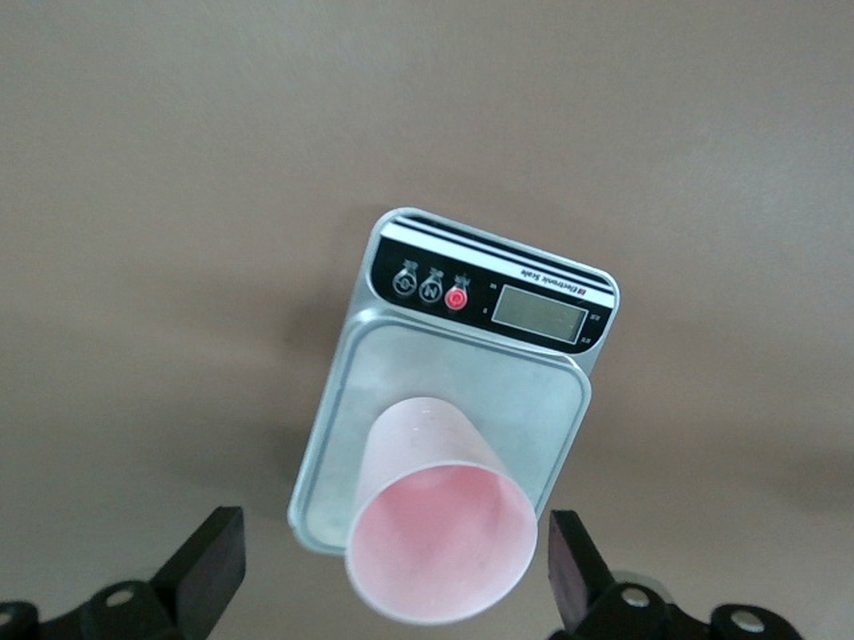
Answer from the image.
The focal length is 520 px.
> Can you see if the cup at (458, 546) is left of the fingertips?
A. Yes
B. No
B
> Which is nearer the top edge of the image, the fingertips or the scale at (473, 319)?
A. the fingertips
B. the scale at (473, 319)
B
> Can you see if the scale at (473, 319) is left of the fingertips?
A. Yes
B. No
B
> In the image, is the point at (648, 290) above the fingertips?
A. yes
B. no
A
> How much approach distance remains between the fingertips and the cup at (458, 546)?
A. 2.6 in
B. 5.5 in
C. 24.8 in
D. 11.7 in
A
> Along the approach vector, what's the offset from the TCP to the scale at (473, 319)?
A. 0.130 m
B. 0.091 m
A
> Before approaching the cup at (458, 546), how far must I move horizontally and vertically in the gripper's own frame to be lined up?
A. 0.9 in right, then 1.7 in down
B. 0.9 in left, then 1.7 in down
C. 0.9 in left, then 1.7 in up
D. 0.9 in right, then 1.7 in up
A
